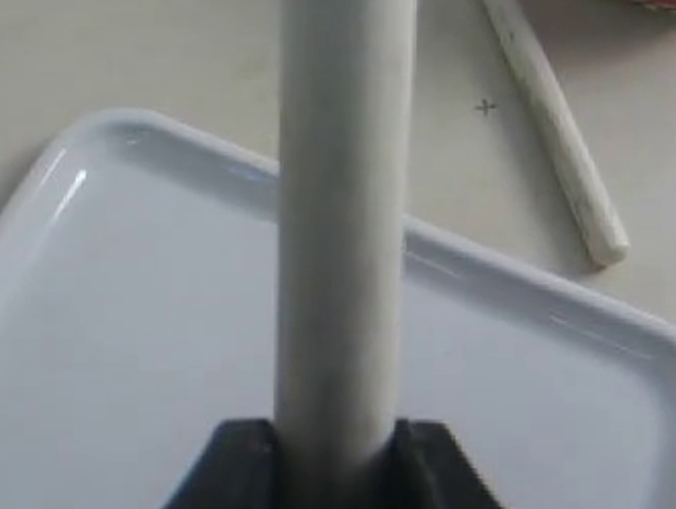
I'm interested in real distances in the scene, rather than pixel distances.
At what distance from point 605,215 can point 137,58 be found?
7.67 inches

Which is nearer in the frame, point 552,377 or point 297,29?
point 297,29

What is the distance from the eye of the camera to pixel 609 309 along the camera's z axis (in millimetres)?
365

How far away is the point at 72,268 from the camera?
0.357m

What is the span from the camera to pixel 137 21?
41.1 centimetres

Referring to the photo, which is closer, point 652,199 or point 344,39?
point 344,39

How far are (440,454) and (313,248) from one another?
26mm

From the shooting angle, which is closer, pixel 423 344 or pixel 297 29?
pixel 297 29

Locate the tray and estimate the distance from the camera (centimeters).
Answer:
[233,395], 34.4 centimeters

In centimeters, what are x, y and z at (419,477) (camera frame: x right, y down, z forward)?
(0.8, 2.2, 10.1)

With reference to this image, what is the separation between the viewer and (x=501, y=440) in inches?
13.68

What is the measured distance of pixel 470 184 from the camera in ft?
1.291

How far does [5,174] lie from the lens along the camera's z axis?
0.373m

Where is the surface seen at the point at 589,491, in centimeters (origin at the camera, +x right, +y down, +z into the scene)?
(8.5, 8.0, 34.3)

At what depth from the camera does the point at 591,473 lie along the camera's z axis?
34.6 centimetres

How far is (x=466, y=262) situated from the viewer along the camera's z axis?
370 millimetres

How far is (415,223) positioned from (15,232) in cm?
14.4

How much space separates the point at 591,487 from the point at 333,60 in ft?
0.920
